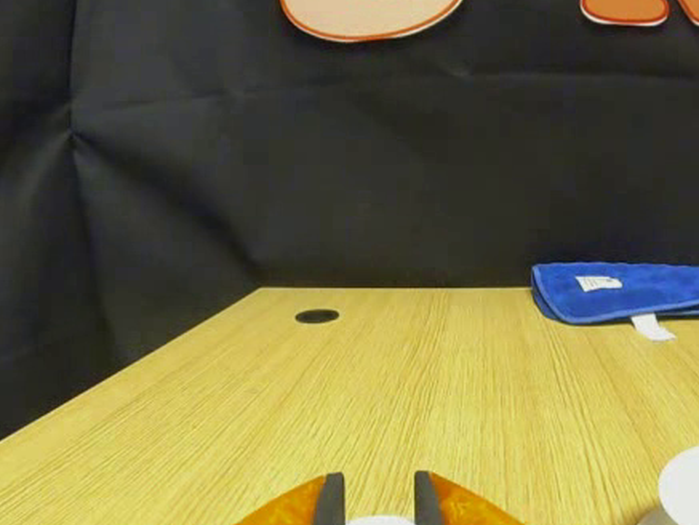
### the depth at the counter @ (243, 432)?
361 mm

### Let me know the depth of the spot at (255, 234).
737 mm

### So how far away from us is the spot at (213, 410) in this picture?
399 mm

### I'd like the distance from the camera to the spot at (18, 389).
561 mm

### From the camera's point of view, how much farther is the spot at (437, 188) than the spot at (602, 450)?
374 mm

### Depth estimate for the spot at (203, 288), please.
766 mm

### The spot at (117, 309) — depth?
755 mm

